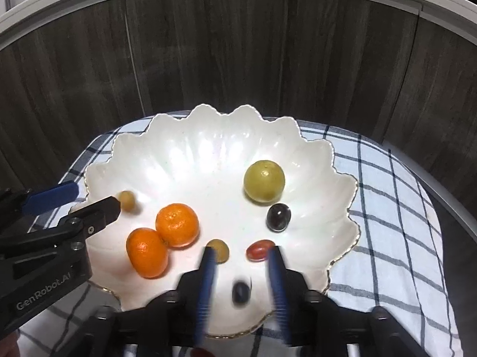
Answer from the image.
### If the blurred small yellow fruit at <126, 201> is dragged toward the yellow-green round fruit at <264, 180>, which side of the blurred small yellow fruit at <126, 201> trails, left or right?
Left.

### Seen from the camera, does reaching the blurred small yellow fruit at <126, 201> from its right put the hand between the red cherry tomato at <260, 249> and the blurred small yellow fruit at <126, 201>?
Yes.

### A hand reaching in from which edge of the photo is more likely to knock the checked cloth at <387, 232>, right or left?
Right.

